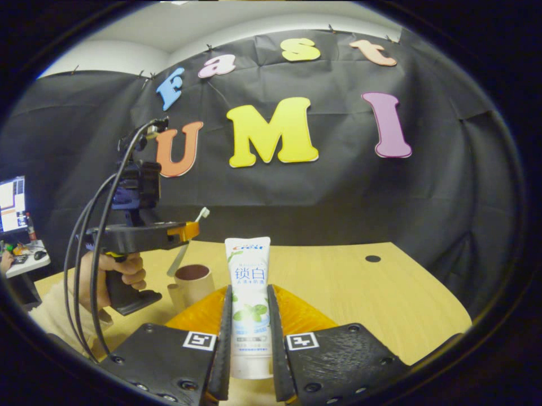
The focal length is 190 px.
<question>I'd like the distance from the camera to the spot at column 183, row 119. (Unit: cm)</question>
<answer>79 cm.</answer>
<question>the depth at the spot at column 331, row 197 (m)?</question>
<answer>0.62 m.</answer>
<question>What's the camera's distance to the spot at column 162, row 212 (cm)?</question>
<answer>80 cm.</answer>
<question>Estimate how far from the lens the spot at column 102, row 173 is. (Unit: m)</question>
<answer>0.70 m.</answer>
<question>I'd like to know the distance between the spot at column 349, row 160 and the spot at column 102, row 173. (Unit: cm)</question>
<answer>127 cm.</answer>
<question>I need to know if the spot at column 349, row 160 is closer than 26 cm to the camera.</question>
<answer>Nope.</answer>
